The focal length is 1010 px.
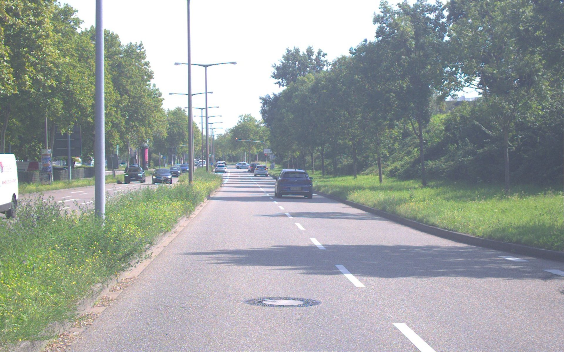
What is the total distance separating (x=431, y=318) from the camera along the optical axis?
10.2 metres

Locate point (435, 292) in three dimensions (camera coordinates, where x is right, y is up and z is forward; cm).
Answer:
(190, -147, 1233)

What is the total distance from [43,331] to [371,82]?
140ft

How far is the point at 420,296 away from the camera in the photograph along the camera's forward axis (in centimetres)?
1220

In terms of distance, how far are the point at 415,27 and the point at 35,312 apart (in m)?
39.3

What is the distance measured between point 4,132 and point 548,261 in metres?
54.0

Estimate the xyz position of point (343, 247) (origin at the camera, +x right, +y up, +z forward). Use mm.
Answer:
(1232, -1435, 19435)

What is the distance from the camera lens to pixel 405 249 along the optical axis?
19.4 metres

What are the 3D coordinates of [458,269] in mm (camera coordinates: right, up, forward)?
(2755, -1490, 15537)

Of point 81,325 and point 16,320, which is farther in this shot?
point 81,325

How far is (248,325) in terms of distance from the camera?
977 centimetres

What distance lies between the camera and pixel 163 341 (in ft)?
28.6

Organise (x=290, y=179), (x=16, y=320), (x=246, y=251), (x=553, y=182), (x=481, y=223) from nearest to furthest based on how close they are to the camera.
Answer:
(x=16, y=320)
(x=246, y=251)
(x=481, y=223)
(x=553, y=182)
(x=290, y=179)

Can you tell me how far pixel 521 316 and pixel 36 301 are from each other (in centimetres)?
499

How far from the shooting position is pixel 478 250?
19.6 metres

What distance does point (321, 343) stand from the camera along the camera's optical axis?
8820 millimetres

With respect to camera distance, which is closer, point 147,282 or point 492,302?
point 492,302

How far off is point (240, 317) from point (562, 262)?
8553mm

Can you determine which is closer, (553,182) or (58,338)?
(58,338)

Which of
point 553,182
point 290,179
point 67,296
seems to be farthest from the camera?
point 290,179

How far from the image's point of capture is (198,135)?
5085cm

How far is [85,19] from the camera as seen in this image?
2457 inches

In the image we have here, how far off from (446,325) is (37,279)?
4173 millimetres
